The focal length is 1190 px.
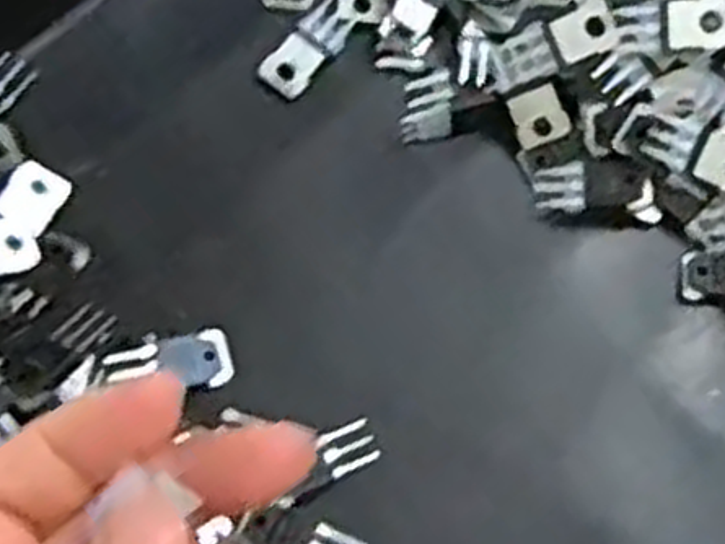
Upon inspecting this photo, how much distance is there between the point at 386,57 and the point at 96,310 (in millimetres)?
121

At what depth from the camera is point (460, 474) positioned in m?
0.345

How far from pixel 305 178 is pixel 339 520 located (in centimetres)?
10.9

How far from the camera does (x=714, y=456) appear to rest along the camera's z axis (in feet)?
1.124

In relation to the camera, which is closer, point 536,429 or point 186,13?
point 536,429

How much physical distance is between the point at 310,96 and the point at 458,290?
0.080 meters

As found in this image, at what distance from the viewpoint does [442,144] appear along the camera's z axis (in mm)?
373

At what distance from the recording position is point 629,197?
0.355 meters

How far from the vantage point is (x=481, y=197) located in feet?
1.210

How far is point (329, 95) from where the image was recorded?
1.258ft

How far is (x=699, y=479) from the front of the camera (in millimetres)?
341

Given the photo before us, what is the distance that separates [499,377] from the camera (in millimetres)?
353

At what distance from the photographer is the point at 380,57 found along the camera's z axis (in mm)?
384

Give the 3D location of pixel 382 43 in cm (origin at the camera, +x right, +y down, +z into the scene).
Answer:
(0.7, -7.4, 38.4)

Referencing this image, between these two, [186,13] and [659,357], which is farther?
[186,13]

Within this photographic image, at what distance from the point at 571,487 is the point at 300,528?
3.11 inches

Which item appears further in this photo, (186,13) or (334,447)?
(186,13)

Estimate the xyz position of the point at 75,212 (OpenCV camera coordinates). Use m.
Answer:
(-0.087, -0.018, 0.374)

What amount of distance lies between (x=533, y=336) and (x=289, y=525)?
0.091 meters

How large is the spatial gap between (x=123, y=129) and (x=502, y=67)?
121 millimetres

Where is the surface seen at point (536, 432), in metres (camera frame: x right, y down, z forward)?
(0.052, 0.047, 0.348)
